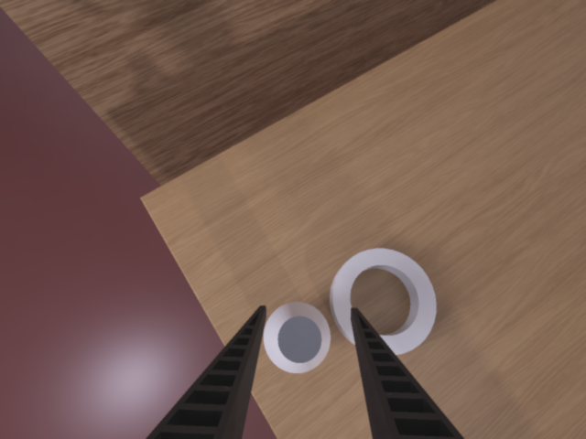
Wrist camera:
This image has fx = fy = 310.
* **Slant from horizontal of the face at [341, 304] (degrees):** 0°
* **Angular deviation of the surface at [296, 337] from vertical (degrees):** 90°
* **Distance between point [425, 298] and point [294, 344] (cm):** 20 cm
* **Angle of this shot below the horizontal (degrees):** 72°
